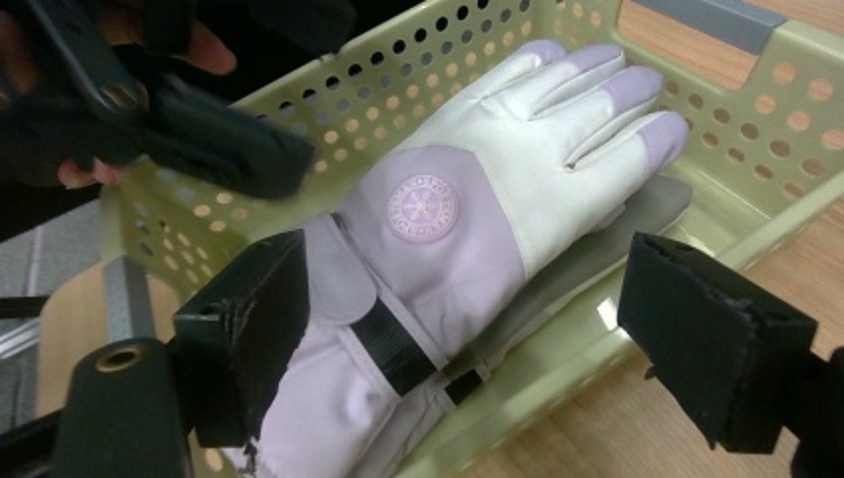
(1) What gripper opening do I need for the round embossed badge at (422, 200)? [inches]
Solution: About 1.1 inches.
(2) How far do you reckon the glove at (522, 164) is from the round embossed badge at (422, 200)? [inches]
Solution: About 1.7 inches.
